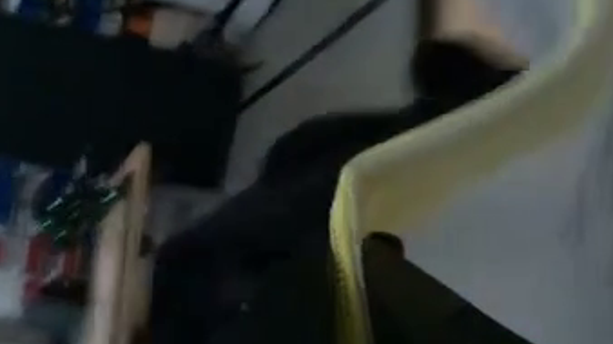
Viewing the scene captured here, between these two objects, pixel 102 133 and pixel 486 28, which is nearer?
pixel 486 28

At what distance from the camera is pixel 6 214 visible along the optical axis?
3.761m

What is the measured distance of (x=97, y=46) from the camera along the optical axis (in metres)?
3.300

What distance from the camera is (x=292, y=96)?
9.962 feet

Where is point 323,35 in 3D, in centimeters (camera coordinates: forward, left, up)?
(281.5, -7.9, 65.9)

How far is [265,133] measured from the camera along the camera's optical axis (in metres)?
3.271

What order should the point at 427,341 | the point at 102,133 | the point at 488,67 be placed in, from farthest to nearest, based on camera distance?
the point at 102,133, the point at 488,67, the point at 427,341

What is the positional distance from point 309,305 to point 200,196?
2.968m

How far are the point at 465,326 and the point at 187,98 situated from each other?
3530 millimetres

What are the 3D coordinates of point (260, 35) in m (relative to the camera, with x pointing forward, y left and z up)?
(3.642, 0.293, 0.857)

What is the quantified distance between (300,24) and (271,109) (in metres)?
0.490

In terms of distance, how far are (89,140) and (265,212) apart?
3.028 metres

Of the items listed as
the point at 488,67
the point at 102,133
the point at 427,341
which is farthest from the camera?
the point at 102,133

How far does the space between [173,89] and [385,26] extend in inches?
62.00

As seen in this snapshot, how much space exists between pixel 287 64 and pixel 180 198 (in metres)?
0.922

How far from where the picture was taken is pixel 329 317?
0.074 m

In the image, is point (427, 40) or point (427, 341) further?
point (427, 40)

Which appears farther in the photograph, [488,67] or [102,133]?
[102,133]

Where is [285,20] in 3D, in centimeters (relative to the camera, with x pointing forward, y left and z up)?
(331.3, 12.2, 86.1)

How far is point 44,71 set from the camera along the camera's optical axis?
3.125m

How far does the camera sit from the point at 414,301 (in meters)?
0.075

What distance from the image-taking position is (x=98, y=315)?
2.338 metres

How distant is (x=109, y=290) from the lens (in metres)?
2.255
